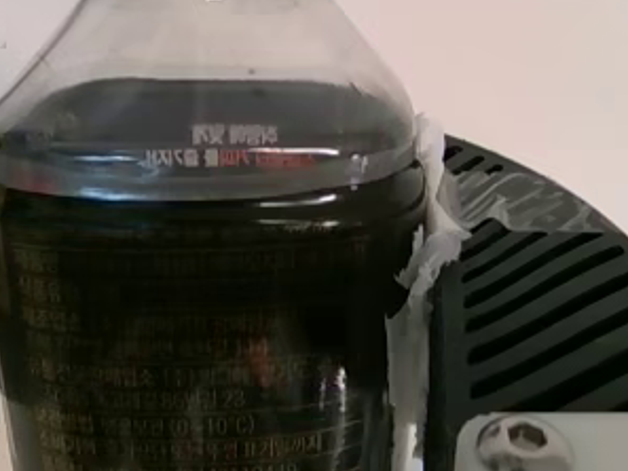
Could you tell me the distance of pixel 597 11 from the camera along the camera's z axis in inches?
16.05

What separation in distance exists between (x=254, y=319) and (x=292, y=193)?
15 mm

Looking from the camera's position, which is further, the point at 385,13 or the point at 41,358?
the point at 385,13

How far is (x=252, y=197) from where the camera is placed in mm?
90

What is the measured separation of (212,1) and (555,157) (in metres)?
0.41

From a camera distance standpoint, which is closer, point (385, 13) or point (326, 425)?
point (326, 425)

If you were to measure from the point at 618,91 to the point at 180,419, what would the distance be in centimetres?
40.0

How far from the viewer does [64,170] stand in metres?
0.09

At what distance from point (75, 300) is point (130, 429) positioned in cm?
1.7

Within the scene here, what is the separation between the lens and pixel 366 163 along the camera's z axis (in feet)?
0.32

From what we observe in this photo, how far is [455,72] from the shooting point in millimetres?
447

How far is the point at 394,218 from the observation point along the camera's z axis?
97 millimetres

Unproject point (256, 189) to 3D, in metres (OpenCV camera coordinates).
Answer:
(-0.006, -0.005, 0.090)

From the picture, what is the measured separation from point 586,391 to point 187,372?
0.04 m

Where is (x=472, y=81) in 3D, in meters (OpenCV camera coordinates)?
(0.087, -0.085, 0.451)

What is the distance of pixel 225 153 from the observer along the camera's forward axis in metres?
0.09

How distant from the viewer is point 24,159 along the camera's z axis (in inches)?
3.73

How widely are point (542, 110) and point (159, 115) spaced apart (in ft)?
1.31

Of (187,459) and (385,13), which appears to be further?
(385,13)

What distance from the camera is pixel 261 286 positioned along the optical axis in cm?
9.2

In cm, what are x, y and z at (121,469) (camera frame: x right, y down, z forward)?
(-2.3, 2.7, 10.0)
